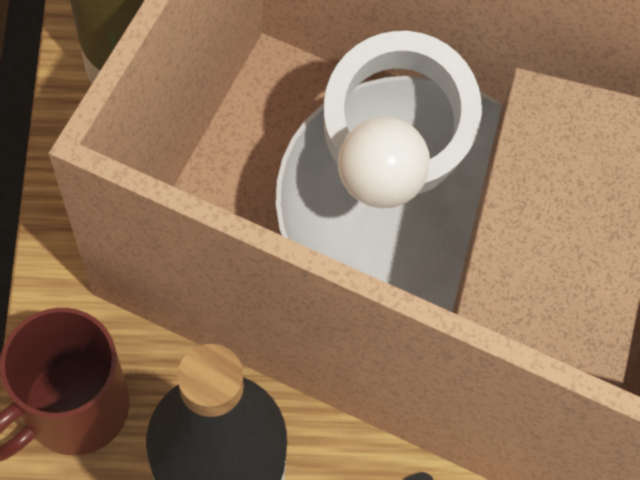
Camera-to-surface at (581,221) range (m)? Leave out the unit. 0.794
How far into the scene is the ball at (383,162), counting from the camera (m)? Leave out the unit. 0.795
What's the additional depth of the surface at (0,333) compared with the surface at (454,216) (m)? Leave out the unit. 0.640
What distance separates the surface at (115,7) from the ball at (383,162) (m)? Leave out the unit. 0.221
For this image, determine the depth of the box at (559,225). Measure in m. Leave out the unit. 0.793
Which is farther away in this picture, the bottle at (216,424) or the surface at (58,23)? surface at (58,23)
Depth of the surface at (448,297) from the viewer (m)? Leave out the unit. 0.919
